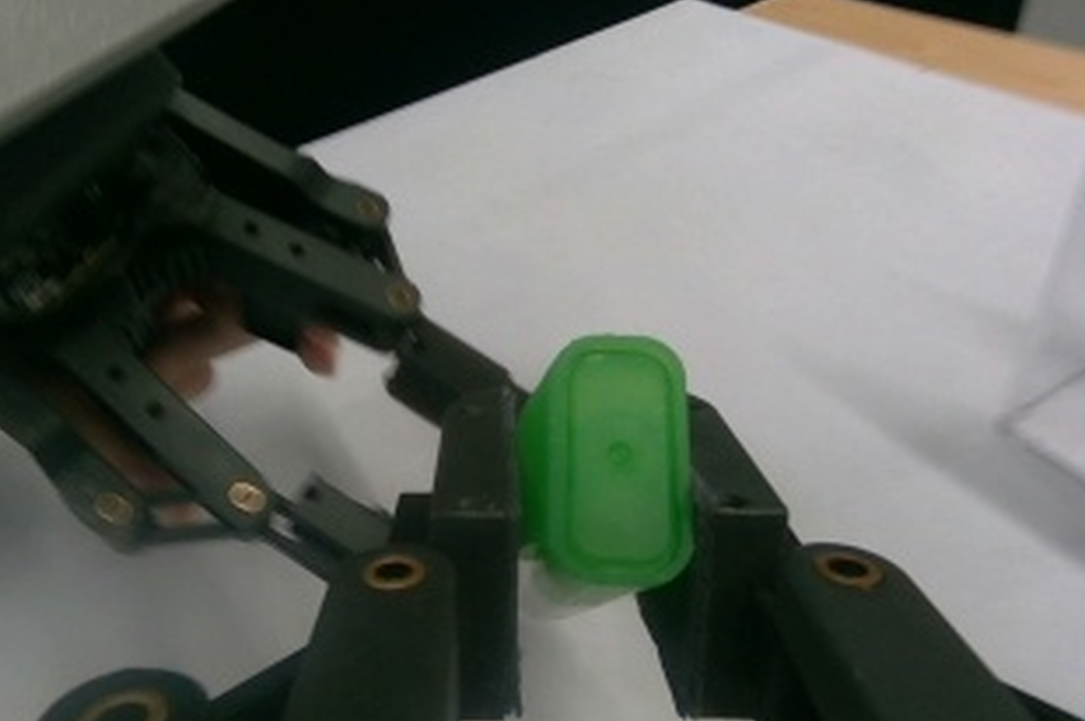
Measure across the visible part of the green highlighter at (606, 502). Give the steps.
True size: about 2.8 cm
Endpoints: (597, 337), (612, 592)
Size in pixels = sqrt((612 - 597)^2 + (592 - 337)^2) = 255 px
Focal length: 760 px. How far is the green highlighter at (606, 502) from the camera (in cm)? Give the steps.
Depth = focal length * true size / size in pixels = 760 * 2.8 / 255 = 8.3 cm
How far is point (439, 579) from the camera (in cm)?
6.8
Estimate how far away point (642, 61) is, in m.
0.462
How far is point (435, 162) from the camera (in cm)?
41.8
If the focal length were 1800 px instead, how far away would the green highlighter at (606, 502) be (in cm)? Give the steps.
Depth = focal length * true size / size in pixels = 1800 * 2.8 / 255 = 19.8 cm
